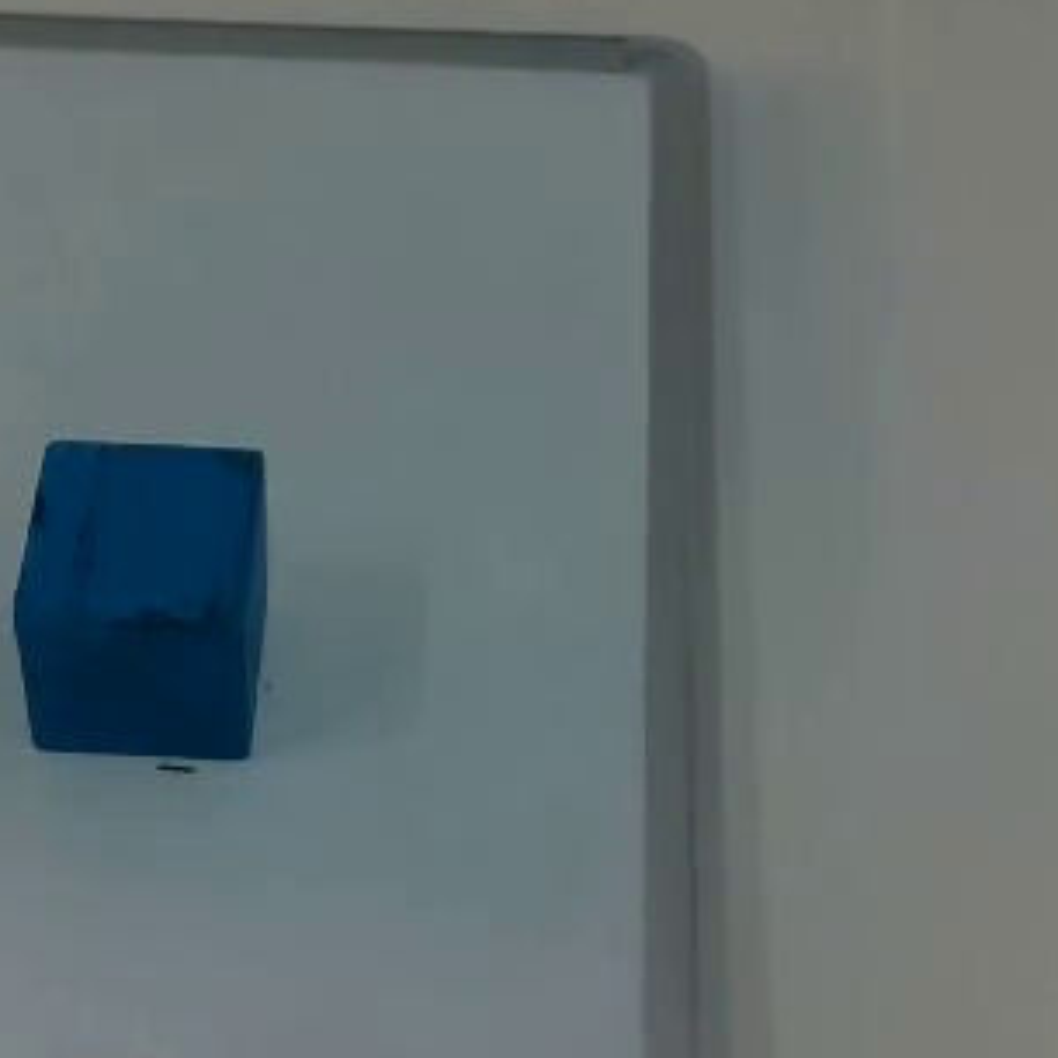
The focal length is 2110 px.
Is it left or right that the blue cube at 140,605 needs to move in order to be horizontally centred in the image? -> right
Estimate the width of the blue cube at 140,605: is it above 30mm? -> yep
